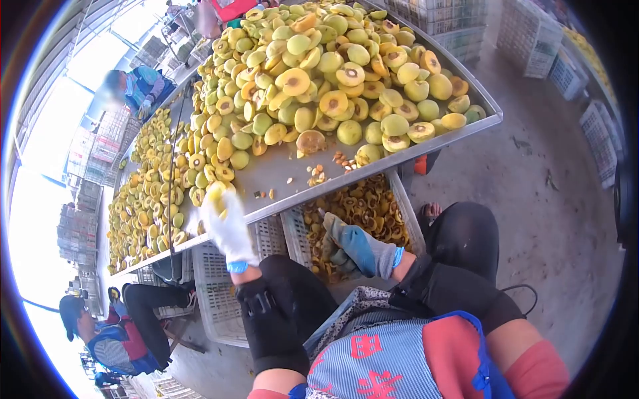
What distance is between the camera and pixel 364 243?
30.5cm

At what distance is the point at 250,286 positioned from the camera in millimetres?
307

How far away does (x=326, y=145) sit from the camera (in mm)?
485

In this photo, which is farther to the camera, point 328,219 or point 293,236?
point 293,236

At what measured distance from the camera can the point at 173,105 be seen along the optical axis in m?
1.022

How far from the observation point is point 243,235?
323mm

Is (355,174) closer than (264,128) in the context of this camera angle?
Yes

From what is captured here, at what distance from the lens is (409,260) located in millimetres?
278

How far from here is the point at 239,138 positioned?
52.6cm

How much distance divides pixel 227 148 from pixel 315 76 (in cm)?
30.9

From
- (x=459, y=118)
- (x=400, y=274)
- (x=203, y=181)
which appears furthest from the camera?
(x=203, y=181)

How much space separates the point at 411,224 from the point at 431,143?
0.224 m

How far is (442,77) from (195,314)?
1.626 meters

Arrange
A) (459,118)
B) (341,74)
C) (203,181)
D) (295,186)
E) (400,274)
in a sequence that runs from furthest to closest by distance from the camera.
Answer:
(203,181) > (295,186) > (341,74) > (459,118) > (400,274)

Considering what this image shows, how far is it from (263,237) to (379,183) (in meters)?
0.444

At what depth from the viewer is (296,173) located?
0.493 metres

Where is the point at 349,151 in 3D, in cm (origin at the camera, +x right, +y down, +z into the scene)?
(7.1, -10.4, 45.9)

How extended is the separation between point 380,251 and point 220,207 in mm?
297

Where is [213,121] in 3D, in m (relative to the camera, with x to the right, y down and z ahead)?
(-0.331, -0.233, 0.551)

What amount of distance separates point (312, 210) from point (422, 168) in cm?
44.9

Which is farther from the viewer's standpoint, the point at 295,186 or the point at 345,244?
the point at 295,186

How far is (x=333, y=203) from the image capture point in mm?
722

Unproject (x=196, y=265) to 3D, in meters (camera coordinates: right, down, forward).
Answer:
(-0.510, 0.289, 0.709)
